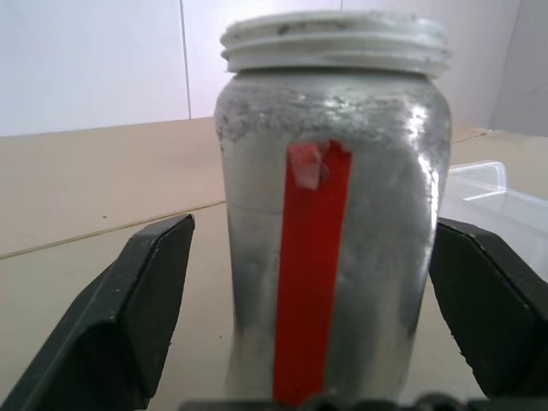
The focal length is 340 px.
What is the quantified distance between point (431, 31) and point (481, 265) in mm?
47

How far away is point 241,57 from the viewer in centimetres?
6.5

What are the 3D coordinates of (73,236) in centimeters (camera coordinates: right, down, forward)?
(-13.4, 1.9, 22.3)

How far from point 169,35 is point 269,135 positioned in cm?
64.6

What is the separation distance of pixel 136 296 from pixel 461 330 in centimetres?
7.2

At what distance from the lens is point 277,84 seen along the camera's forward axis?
2.37 inches

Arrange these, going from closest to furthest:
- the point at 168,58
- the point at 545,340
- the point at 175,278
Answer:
the point at 545,340 → the point at 175,278 → the point at 168,58

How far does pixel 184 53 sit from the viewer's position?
0.627 metres

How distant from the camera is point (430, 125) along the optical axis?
0.061m

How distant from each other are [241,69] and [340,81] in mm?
21

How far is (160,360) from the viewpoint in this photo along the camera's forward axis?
0.072 metres

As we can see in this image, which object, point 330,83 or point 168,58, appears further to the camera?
point 168,58

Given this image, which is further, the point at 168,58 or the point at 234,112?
the point at 168,58

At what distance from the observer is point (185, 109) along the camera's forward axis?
26.11 inches

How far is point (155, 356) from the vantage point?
0.069m

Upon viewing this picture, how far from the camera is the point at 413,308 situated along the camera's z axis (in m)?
0.071

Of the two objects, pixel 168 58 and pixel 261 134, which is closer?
pixel 261 134

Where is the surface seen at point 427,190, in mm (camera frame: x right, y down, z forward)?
(29, -3, 63)

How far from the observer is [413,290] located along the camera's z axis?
6.9cm

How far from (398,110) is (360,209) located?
18mm

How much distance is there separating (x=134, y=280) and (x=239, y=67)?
4.6cm

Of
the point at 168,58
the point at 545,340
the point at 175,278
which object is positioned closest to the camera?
the point at 545,340

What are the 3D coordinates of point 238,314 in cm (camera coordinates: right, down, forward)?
(-0.8, 2.4, 7.5)
